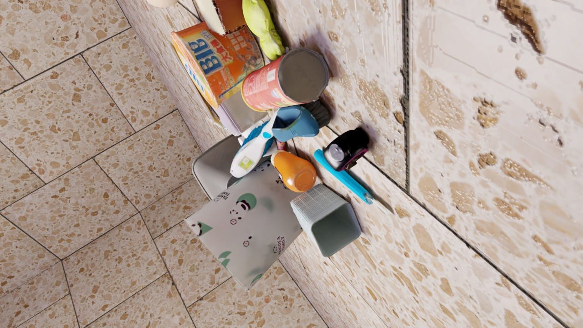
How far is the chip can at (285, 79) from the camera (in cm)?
61.5
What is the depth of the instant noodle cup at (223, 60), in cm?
74.3
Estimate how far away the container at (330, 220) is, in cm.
81.4
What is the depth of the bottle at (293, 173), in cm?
87.0
